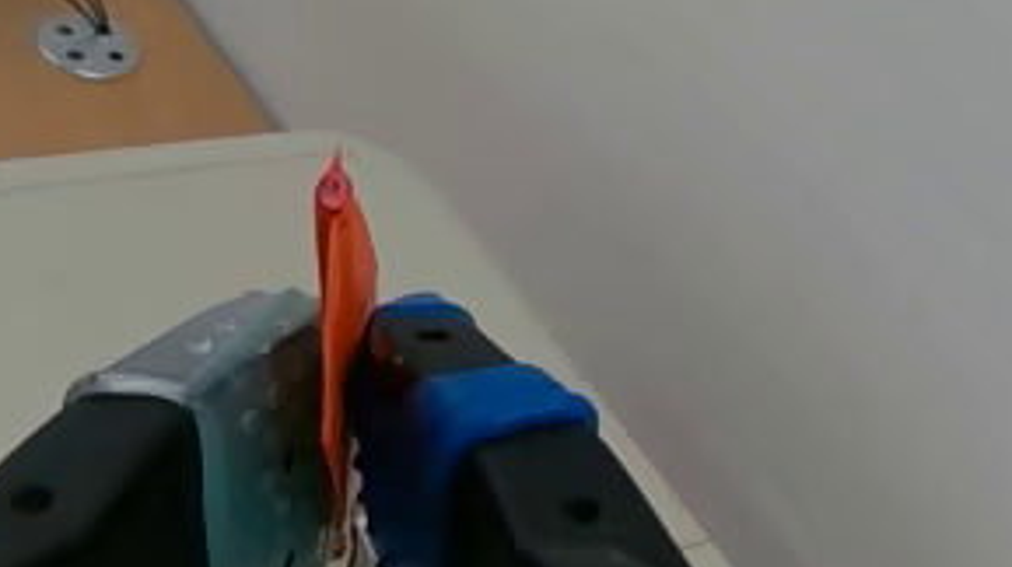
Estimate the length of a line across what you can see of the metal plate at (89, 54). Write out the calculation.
Real span ≈ 7.5 cm
Opposite edges: (37, 32), (136, 65)
Span in pixels = √((136 − 37)² + (65 − 32)²) = 104 px
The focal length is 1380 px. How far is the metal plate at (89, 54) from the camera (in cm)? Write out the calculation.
Depth = focal length × real span / span in pixels = 1380 × 7.5 / 104 = 99.5 cm
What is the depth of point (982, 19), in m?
0.58
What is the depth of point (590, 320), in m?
0.80
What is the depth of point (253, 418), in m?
0.11
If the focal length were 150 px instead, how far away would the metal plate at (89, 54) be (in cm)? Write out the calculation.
Depth = focal length × real span / span in pixels = 150 × 7.5 / 104 = 10.8 cm
